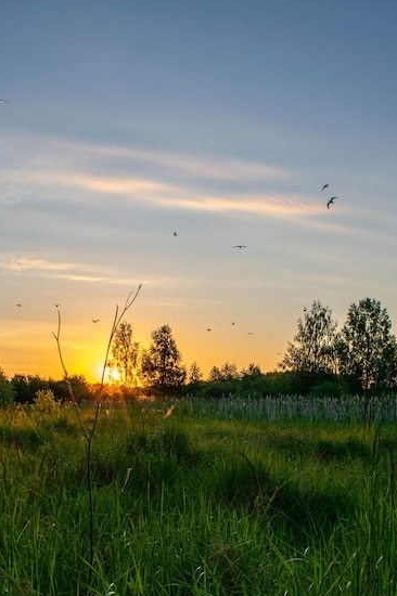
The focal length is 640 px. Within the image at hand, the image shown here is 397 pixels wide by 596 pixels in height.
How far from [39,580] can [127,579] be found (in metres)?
0.48

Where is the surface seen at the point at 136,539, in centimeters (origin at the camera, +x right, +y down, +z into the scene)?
(-37, 142, 373)

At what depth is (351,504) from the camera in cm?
547

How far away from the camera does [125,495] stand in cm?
553

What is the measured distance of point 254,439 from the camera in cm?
991

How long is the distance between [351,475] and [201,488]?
1771mm

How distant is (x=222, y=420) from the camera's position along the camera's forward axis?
15359mm

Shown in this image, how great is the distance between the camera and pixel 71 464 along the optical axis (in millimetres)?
6508

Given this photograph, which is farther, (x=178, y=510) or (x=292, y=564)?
(x=178, y=510)

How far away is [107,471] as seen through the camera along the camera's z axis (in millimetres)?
6539

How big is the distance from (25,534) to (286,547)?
69.0 inches

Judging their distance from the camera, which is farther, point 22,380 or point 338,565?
point 22,380

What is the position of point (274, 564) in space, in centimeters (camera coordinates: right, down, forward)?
(40, 141, 336)

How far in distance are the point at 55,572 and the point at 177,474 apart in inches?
126

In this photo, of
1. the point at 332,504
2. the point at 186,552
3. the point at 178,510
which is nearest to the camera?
the point at 186,552

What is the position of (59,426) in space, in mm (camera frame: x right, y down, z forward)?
(-2155, 1994, 9873)

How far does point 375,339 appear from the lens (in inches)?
133

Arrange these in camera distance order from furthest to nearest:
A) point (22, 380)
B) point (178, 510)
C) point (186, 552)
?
point (22, 380)
point (178, 510)
point (186, 552)

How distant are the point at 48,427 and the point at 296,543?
5.68m

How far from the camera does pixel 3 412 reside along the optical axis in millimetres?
11206

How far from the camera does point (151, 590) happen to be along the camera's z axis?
302cm

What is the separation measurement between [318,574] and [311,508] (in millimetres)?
2644
